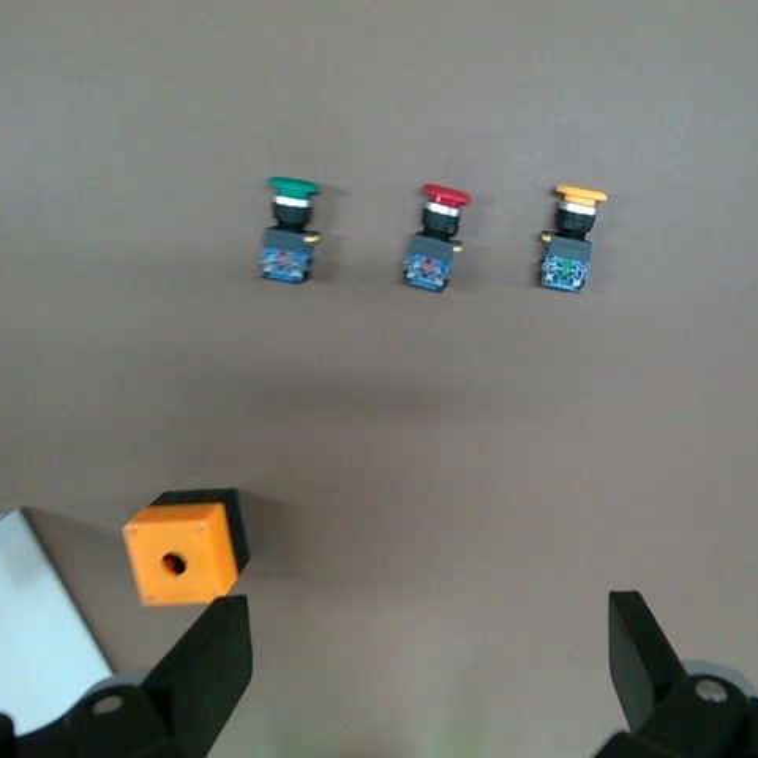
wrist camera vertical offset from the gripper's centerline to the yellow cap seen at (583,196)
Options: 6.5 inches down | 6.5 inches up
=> 6.5 inches up
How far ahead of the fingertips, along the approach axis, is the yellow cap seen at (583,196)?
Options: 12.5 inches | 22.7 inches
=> 12.5 inches
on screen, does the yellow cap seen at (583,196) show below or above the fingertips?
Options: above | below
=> above
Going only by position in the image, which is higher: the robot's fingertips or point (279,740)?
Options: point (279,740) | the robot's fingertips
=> the robot's fingertips
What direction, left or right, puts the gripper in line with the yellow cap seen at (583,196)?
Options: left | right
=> right
